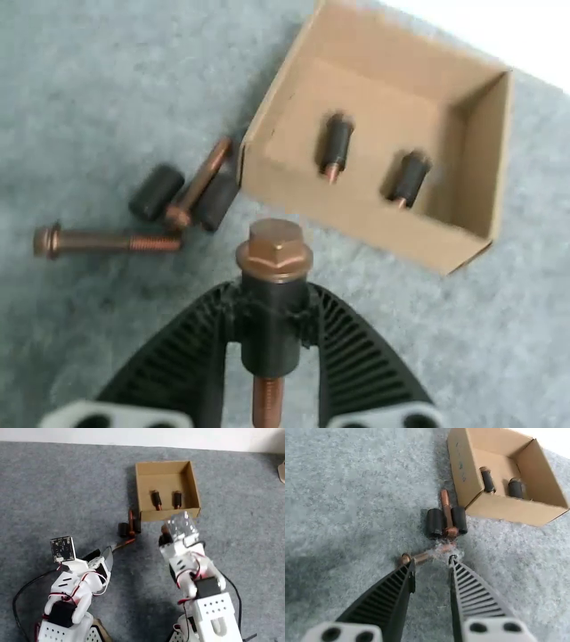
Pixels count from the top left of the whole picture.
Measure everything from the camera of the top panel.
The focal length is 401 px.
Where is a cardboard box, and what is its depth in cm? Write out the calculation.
Location: (356, 209)
Edge pixels: (270, 85), (503, 184)
Apparent span = sqrt((503 - 270)^2 + (184 - 85)^2) = 253 px
Actual span ≈ 15.1 cm
Depth = focal length * actual span / apparent span = 401 * 15.1 / 253 = 23.9 cm
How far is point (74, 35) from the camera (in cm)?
29.9
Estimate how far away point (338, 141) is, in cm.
27.6
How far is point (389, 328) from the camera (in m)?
0.24
